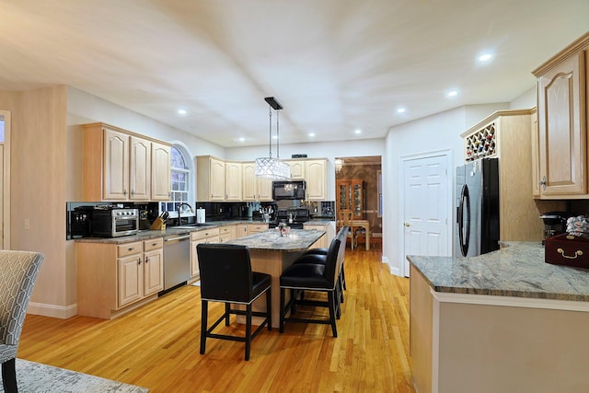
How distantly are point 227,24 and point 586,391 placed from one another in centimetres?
289

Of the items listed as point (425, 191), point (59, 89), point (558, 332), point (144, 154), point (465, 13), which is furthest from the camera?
point (425, 191)

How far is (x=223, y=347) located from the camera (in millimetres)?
2479

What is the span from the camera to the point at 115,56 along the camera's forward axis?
2479 millimetres

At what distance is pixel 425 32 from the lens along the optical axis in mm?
2145

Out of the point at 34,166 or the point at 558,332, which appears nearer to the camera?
the point at 558,332

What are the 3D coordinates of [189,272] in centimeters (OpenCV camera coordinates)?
(-166, 120, 437)

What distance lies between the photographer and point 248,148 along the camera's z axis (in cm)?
666

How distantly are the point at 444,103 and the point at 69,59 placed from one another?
4261mm

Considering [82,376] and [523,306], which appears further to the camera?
[82,376]

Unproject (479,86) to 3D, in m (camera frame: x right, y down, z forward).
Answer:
(2.12, -1.26, 3.19)

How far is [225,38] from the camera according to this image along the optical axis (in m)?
2.21

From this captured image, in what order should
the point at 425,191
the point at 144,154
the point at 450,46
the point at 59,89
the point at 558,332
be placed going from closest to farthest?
the point at 558,332 → the point at 450,46 → the point at 59,89 → the point at 144,154 → the point at 425,191

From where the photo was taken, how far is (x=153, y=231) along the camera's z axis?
4008mm

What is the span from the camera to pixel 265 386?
1.95 m

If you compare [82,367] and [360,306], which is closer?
[82,367]

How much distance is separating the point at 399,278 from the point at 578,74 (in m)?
3.70

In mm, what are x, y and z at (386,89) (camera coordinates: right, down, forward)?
(1092, -1260, 3275)

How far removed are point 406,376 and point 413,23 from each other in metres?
2.60

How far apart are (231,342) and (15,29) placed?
3042 millimetres

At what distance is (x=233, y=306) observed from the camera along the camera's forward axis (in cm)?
322

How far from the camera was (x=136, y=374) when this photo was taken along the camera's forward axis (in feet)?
6.93

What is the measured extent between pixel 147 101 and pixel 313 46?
2.44 m
